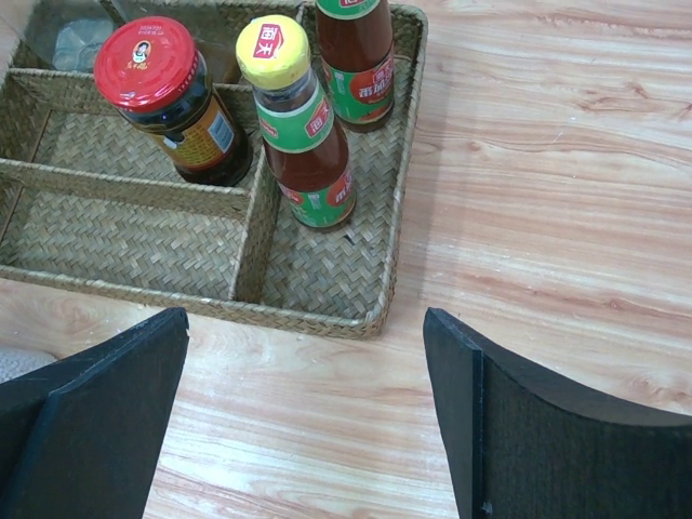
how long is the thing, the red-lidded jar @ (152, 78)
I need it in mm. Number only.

138

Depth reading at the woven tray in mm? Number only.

416

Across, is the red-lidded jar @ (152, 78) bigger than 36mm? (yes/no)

yes

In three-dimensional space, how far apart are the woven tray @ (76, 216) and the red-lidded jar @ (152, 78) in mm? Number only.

198

